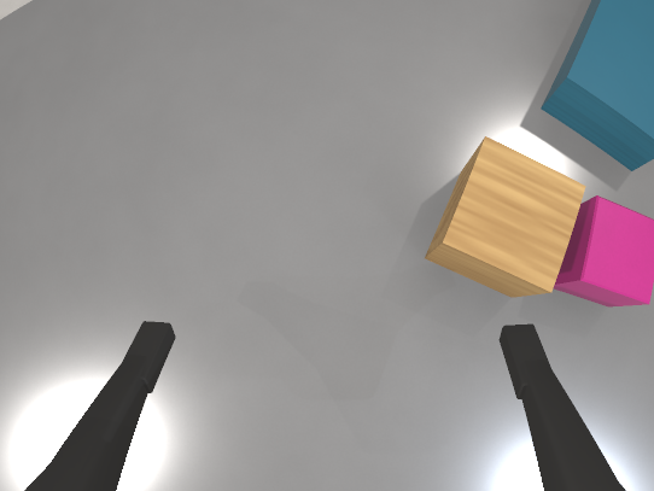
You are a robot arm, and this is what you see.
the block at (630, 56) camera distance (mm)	140
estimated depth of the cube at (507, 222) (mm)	125
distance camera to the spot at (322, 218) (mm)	168
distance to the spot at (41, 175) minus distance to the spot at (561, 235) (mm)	59
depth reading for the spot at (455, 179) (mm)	167
